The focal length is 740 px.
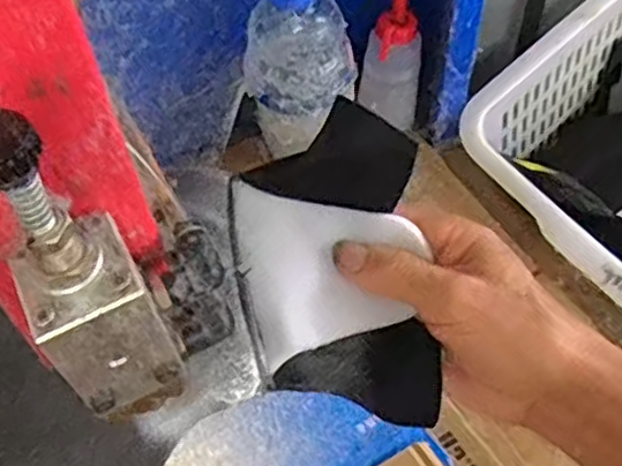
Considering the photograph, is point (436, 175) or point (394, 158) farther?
point (436, 175)

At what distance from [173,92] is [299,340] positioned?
1.073ft

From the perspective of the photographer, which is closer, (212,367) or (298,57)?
(212,367)

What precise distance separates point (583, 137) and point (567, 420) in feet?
1.611

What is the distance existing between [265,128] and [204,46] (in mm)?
82

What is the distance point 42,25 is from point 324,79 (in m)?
0.397

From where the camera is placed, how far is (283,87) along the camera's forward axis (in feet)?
1.829

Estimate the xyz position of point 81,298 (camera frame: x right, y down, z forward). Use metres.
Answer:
(-0.067, 0.019, 0.214)

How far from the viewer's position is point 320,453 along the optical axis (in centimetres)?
49.4

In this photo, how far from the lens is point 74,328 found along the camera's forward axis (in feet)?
0.699

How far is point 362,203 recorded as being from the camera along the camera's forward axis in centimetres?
35.8

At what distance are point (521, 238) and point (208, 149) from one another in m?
0.267

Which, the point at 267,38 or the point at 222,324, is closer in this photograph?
the point at 222,324

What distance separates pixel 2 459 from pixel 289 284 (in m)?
0.146

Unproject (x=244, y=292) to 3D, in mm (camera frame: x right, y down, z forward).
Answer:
(-31, 27, 336)

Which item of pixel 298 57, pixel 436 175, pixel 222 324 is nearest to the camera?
pixel 222 324

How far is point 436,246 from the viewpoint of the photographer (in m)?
0.359

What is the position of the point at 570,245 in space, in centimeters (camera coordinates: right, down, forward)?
(19.5, 0.9, 56.8)

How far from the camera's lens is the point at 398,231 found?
35.9 cm

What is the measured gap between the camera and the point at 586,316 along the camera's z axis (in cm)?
56.9

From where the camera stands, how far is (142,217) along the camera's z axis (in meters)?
0.245

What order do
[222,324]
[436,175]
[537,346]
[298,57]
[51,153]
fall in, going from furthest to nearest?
[436,175] → [298,57] → [537,346] → [222,324] → [51,153]

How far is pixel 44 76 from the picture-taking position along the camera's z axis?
7.31 inches
